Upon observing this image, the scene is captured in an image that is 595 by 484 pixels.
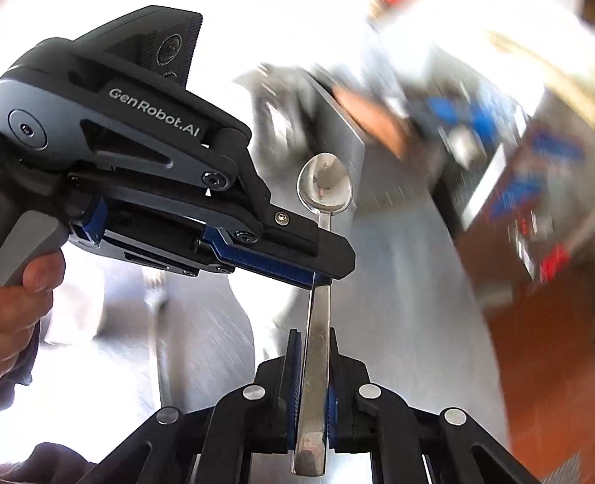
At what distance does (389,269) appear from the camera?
0.922 ft

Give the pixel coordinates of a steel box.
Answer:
(336, 118)

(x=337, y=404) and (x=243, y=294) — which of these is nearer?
(x=337, y=404)

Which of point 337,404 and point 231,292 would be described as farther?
point 231,292

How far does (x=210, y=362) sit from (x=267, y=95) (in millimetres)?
299

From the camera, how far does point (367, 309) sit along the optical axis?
0.843 feet

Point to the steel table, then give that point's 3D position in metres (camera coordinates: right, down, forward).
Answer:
[404, 314], at (0.104, 0.070, 0.253)

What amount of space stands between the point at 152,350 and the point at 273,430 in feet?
0.726

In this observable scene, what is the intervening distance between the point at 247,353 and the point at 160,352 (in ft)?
0.286

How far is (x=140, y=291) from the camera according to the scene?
0.865ft

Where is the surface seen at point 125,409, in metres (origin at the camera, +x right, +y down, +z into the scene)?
(-0.167, 0.155, 0.193)

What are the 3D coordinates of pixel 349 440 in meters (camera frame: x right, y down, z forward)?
(0.013, 0.051, 0.059)

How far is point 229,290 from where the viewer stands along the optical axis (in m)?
0.267

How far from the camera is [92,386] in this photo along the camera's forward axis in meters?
0.201

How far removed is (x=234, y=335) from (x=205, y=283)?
0.062 m

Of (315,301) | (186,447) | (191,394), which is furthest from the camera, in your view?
(191,394)

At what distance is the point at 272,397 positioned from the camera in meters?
0.073

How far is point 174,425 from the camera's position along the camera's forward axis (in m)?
0.056

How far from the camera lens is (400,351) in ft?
0.764
